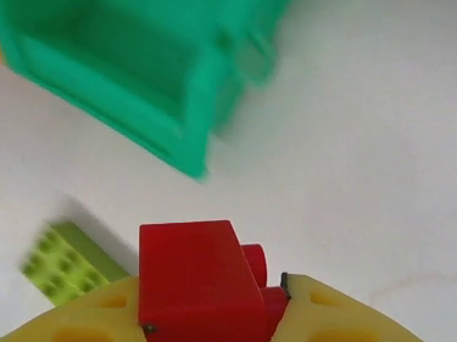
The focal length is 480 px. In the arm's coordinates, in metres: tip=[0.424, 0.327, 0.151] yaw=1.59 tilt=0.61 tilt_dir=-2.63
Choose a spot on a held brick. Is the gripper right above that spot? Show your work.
Held brick: pixel (200, 306)
Going straight down, the gripper lands at: (301, 225)
Error right in the image ≈ 0.005 m (measured parallel to the ground, though from here the point appears left of the landing spot)
Error up in the image ≈ 0.007 m (measured parallel to the ground, though from here the point appears below the landing spot)
Image right, in the arm's axes = (cos(yaw), sin(yaw)) = (cos(1.59), sin(1.59)) = (-0.019, 1.000)
Image up, in the arm's axes = (-sin(yaw), cos(yaw)) = (-1.000, -0.019)
Move = error right * image right + error up * image up = 0.005 * (-0.019, 1.000) + 0.007 * (-1.000, -0.019) = (-0.007, 0.005) m
Goal = tip + move = (0.424, 0.327) + (-0.007, 0.005) = (0.417, 0.332) m
Distance to move = sqrt((-0.007)^2 + 0.005^2) = 0.009 m
Lined up (within 0.02 m)? 0.009 < 0.02, so yes
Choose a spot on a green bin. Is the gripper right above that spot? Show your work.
Green bin: pixel (121, 74)
Going straight down, the gripper lands at: (301, 225)
Error right in the image ≈ -0.079 m
Error up in the image ≈ 0.071 m
Image right, in the arm's axes = (cos(yaw), sin(yaw)) = (cos(1.59), sin(1.59)) = (-0.019, 1.000)
Image up, in the arm's axes = (-sin(yaw), cos(yaw)) = (-1.000, -0.019)
Move = error right * image right + error up * image up = -0.079 * (-0.019, 1.000) + 0.071 * (-1.000, -0.019) = (-0.069, -0.080) m
Goal = tip + move = (0.424, 0.327) + (-0.069, -0.080) = (0.355, 0.247) m
Distance to move = sqrt((-0.069)^2 + (-0.080)^2) = 0.106 m
Lined up (within 0.02 m)? 0.106 >= 0.02, so no
